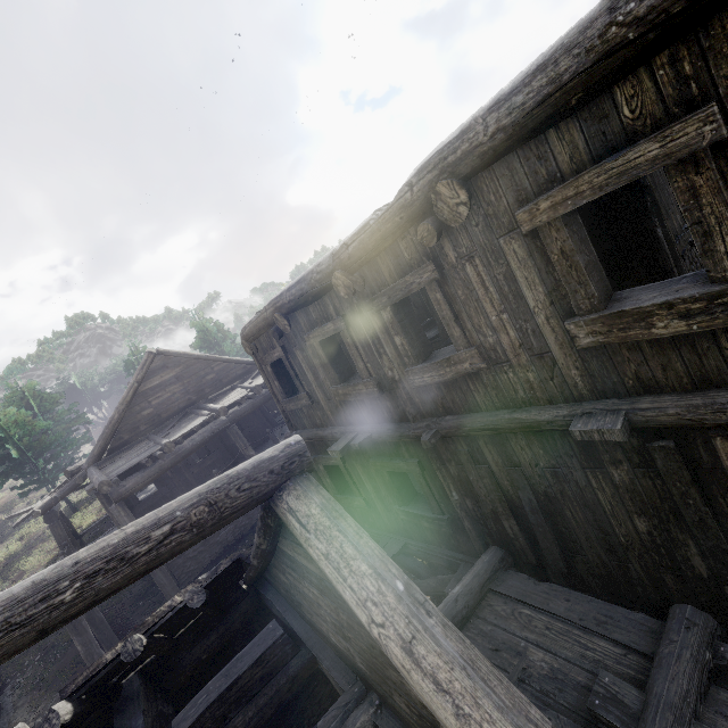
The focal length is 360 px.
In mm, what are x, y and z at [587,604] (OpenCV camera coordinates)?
(2552, 2747, 4156)

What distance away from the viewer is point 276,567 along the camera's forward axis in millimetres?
5387

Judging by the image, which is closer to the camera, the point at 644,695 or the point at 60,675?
the point at 644,695

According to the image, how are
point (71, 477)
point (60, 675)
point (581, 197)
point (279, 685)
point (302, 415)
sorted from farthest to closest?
point (71, 477), point (60, 675), point (302, 415), point (279, 685), point (581, 197)

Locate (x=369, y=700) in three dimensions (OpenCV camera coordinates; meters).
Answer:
(0.05, 3.58, 3.88)

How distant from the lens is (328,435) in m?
7.79

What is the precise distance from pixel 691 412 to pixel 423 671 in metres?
2.89

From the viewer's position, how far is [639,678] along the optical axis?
3307 mm

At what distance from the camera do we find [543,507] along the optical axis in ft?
15.4

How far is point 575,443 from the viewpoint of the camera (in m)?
3.97

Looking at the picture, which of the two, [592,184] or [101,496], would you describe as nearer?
[592,184]

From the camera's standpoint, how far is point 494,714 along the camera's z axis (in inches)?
84.0

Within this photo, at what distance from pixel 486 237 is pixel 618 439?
7.36 ft

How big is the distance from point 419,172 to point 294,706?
10354 mm

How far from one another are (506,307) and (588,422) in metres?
1.37

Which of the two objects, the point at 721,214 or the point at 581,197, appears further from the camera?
the point at 581,197

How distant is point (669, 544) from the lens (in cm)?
378

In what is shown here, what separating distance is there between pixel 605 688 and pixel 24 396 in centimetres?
4678

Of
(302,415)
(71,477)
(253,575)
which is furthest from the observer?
(71,477)

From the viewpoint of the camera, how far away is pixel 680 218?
7.51 meters

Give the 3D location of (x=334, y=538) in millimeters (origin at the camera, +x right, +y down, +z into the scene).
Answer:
(-251, 1508, 3145)

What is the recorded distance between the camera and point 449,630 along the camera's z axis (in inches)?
99.7

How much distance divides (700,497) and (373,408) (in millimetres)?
4305
